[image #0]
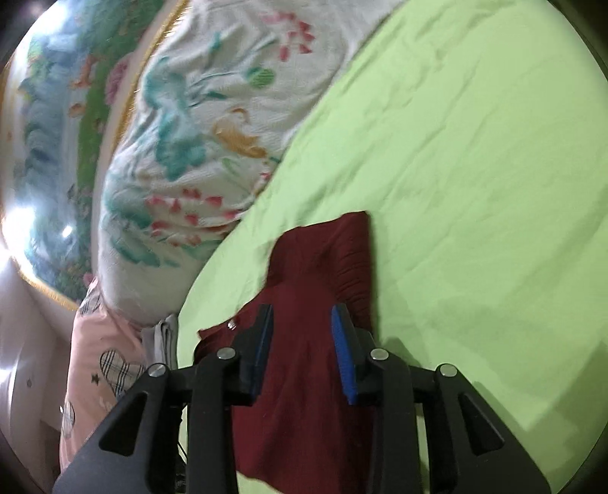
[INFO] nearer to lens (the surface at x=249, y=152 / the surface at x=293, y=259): surface at x=293, y=259
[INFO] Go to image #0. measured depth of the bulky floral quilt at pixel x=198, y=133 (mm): 417
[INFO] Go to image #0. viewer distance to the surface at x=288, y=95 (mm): 386
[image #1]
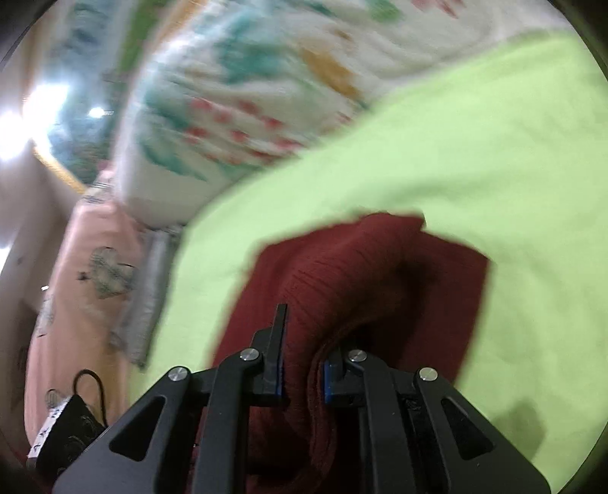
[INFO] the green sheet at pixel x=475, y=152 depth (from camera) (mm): 165
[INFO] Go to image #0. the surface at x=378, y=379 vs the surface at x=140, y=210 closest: surface at x=378, y=379
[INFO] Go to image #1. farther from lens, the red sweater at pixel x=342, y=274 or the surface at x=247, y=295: surface at x=247, y=295
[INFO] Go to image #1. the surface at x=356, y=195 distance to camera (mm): 270
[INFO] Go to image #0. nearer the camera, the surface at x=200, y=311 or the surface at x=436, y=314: surface at x=436, y=314
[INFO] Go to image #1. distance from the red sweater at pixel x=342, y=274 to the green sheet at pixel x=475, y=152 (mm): 201
